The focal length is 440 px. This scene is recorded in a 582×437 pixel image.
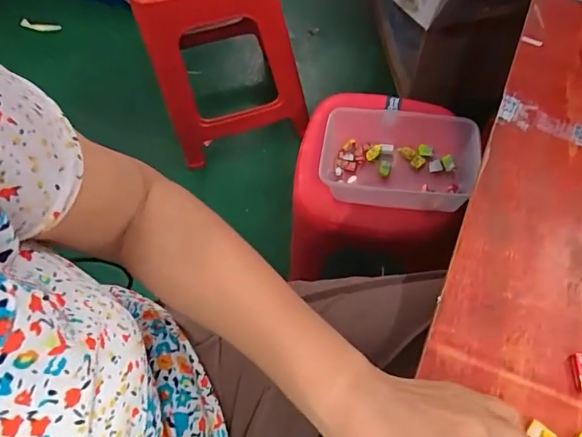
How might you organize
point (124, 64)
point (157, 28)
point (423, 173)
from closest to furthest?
1. point (423, 173)
2. point (157, 28)
3. point (124, 64)

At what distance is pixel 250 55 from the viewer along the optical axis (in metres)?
1.272

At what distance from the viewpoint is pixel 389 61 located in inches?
51.68

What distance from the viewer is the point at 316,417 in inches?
9.93

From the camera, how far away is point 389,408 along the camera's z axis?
23.6 centimetres

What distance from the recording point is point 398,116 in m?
0.690

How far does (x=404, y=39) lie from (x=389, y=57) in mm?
148

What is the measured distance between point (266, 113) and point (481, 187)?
845 millimetres

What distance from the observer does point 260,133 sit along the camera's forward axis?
4.144ft

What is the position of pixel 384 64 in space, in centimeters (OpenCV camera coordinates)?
(30.0, -48.5, 135.9)

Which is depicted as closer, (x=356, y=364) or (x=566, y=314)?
(x=356, y=364)

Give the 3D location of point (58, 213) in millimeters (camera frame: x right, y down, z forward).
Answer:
(-116, -2, 241)

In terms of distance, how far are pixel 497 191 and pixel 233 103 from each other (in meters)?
1.162

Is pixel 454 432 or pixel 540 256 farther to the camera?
pixel 540 256

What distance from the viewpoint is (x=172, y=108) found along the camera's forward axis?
41.92 inches

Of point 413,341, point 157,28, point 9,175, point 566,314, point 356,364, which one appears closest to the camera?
point 9,175

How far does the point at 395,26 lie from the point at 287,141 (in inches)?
16.64

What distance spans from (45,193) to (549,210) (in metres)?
0.350

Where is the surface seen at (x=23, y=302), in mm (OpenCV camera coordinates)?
(-106, 34, 192)

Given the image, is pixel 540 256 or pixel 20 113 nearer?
pixel 20 113

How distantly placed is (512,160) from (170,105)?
862 millimetres

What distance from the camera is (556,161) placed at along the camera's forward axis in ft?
1.173

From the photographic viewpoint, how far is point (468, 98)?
154.1 cm
